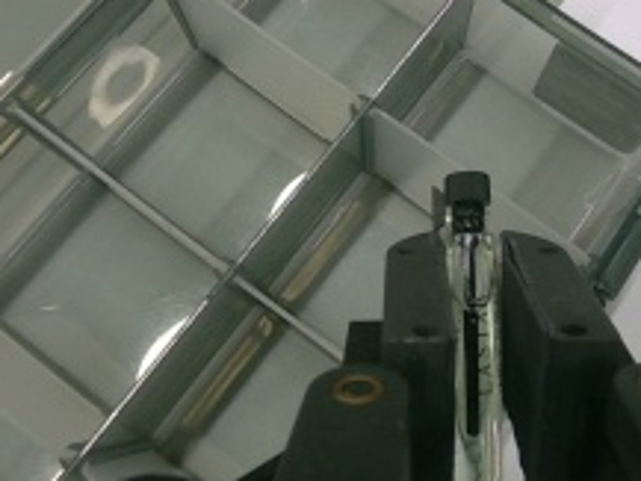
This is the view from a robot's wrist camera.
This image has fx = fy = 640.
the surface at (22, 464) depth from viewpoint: 177 millimetres
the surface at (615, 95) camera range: 156 millimetres
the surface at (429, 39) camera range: 154 millimetres
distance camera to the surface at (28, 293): 186 millimetres
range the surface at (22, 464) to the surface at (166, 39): 123 millimetres
